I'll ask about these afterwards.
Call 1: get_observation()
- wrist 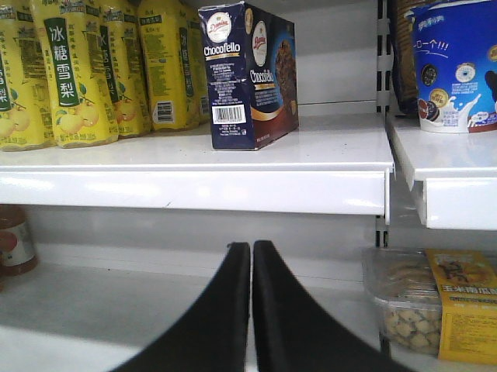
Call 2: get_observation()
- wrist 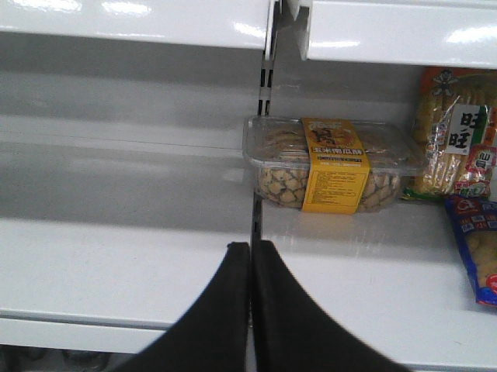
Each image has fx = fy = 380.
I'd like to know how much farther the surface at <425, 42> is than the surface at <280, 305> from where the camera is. 11.3 centimetres
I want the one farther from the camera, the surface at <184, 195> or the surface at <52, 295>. the surface at <184, 195>
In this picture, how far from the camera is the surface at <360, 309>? 39.5 centimetres
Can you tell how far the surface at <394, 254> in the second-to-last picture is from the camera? 58.1 centimetres
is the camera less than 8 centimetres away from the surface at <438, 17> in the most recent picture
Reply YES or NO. NO
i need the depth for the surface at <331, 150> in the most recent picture 49.7 centimetres
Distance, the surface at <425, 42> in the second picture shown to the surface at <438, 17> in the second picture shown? 1.2 centimetres
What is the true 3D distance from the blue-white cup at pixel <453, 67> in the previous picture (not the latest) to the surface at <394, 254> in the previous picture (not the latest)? 34.1 centimetres
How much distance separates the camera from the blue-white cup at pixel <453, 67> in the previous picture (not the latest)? 31.8 centimetres
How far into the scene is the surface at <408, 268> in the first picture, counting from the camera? 53.2 centimetres
